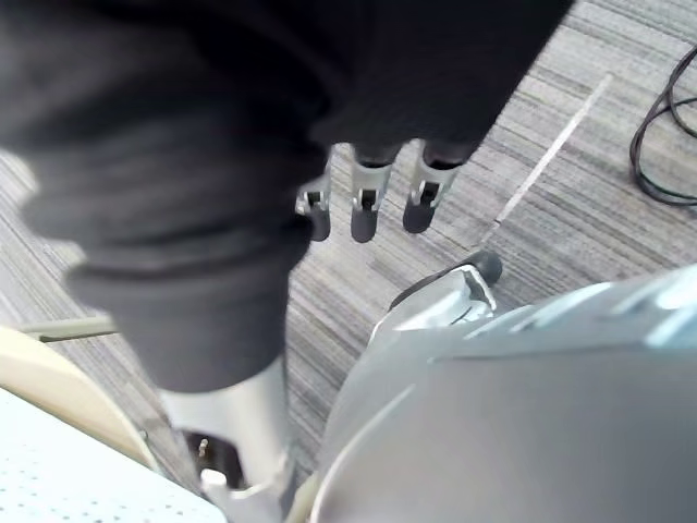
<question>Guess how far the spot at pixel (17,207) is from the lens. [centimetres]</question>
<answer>96.3</answer>
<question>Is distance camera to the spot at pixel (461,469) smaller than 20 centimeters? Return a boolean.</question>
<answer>True</answer>
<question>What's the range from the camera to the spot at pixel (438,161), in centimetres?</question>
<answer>12.8</answer>
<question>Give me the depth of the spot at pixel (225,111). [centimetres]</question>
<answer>4.3</answer>
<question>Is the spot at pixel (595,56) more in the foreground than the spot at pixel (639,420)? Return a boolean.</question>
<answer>False</answer>
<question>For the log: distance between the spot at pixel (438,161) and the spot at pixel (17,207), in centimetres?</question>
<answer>129.9</answer>
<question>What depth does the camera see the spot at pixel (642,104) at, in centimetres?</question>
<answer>44.0</answer>
